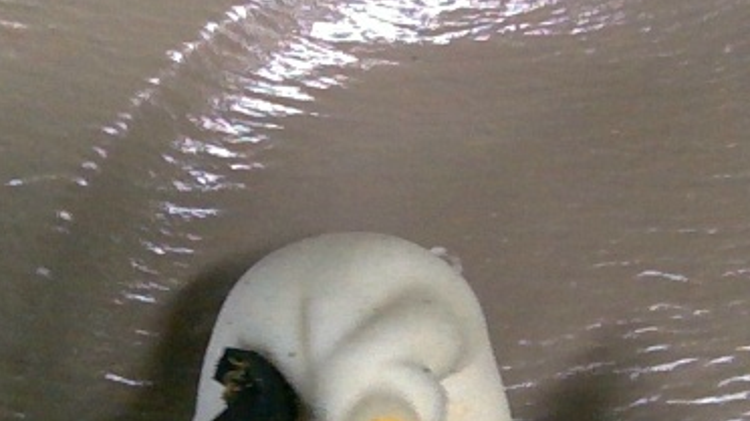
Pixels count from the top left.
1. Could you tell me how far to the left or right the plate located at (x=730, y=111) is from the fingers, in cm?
Right: 4.3 cm
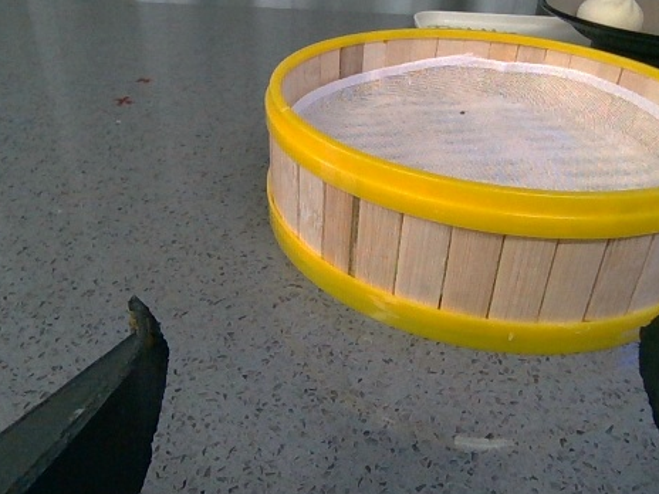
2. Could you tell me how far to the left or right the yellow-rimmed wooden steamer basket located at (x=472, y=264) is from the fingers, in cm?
Right: 3.4 cm
